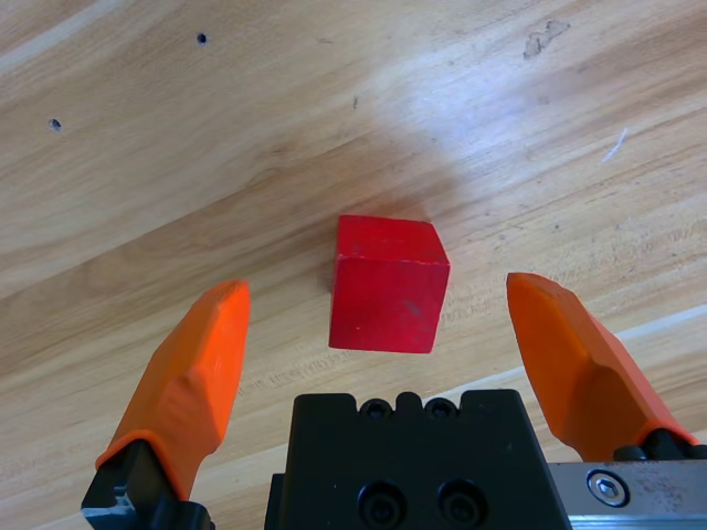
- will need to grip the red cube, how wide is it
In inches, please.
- 1.5 inches.
